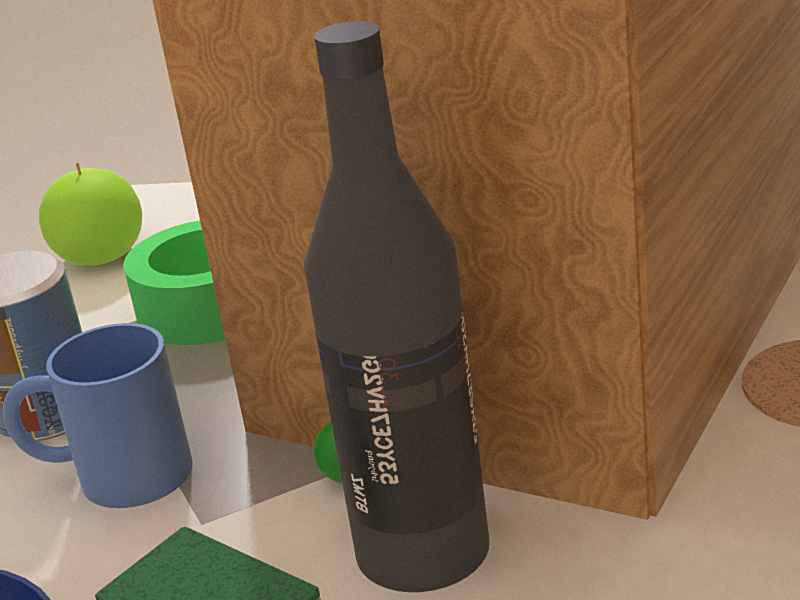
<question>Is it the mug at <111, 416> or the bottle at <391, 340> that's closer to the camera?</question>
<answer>the bottle</answer>
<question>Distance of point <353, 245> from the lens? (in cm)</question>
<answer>about 64.3 cm</answer>
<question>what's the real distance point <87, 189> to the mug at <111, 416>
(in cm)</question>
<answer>about 34.4 cm</answer>
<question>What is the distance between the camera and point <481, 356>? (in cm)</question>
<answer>about 76.2 cm</answer>
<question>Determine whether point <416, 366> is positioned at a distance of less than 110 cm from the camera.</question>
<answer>yes</answer>
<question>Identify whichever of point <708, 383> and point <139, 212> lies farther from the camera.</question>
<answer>point <139, 212></answer>
